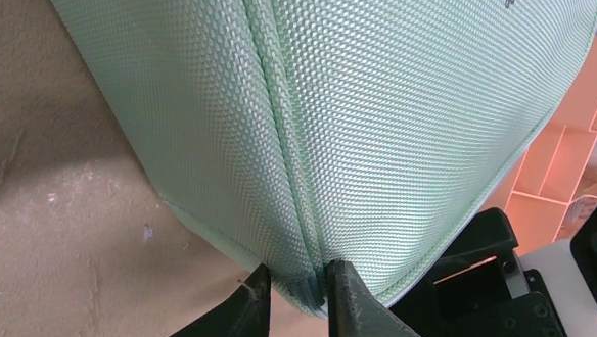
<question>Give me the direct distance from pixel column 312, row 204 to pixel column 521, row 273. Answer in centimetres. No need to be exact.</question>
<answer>14</answer>
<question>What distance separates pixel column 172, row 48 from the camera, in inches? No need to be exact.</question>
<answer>4</answer>
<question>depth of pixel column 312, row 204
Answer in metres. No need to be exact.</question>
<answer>0.12</answer>
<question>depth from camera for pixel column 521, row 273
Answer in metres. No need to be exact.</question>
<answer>0.20</answer>
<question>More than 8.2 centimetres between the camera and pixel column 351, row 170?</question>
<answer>Yep</answer>
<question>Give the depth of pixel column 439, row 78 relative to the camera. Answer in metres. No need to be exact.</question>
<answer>0.14</answer>
